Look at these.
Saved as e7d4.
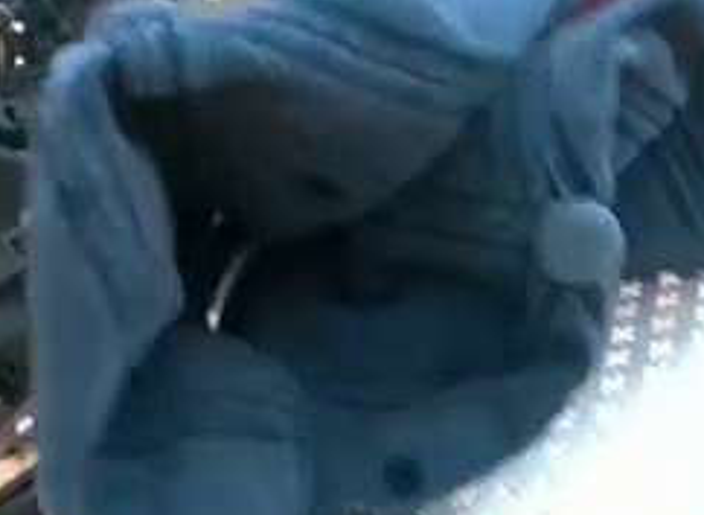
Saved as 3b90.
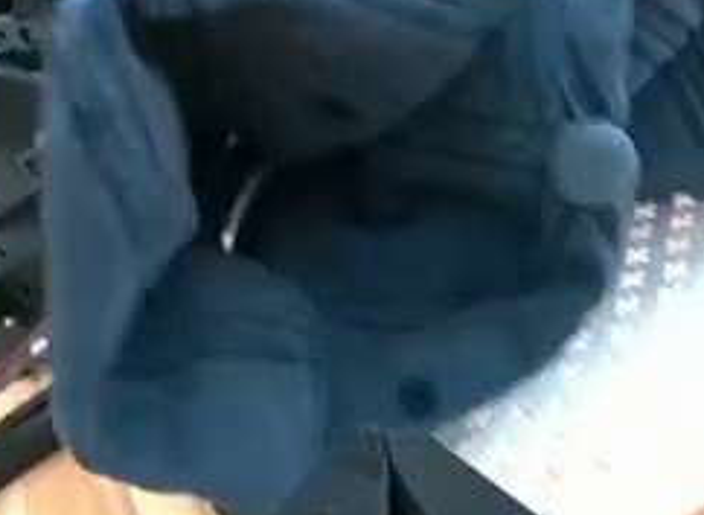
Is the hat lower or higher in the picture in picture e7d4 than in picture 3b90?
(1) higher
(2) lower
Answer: (2)
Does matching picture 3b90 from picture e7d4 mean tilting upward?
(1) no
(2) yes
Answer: (1)
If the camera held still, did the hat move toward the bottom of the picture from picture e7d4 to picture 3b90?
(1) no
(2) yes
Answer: (1)
